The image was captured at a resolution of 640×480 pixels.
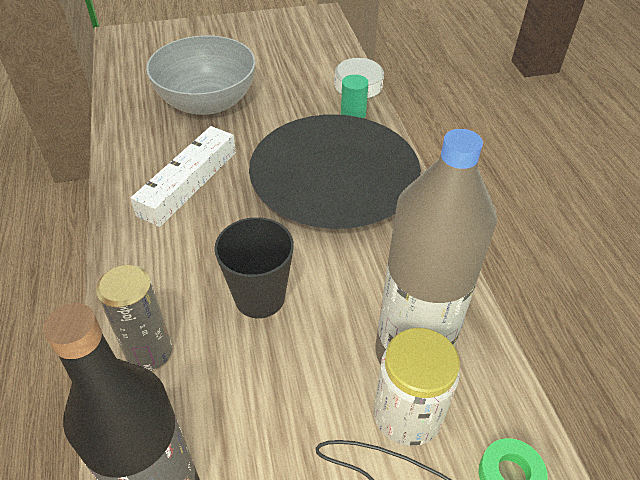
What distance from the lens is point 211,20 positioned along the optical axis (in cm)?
120.6

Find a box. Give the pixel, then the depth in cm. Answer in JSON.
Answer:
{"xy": [183, 176], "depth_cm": 83.7}

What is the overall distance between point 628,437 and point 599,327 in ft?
1.03

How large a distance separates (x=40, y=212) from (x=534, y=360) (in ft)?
5.09

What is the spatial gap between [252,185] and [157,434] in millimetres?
467

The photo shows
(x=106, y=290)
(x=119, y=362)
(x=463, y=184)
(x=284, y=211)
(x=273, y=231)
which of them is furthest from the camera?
(x=284, y=211)

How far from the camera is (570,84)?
2410mm

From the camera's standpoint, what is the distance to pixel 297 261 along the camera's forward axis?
784 millimetres

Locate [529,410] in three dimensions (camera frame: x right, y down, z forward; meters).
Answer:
(0.229, 0.186, 0.647)

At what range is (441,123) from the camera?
2.23 m

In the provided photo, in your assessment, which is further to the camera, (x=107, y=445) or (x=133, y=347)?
(x=133, y=347)

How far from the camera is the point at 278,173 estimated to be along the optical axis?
34.95 inches

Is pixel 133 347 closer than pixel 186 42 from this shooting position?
Yes

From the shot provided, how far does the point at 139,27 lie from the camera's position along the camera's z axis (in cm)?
118.4

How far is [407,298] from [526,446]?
7.98 inches

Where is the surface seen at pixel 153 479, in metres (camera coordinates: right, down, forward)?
(-0.132, 0.190, 0.469)

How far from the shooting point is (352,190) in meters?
0.87

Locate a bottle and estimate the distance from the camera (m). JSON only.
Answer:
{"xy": [115, 406], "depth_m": 0.405}

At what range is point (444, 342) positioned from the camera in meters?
0.56
